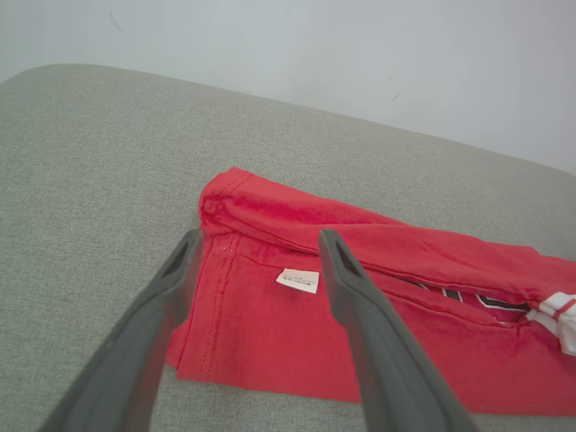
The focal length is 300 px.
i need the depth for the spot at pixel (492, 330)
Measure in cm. around 23.3 centimetres
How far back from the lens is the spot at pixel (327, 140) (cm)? around 36.7 centimetres
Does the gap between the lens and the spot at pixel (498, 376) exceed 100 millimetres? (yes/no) yes
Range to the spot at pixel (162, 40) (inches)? around 20.2 inches
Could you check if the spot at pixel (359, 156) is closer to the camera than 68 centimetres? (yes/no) yes
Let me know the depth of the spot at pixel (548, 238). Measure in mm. around 357 millimetres
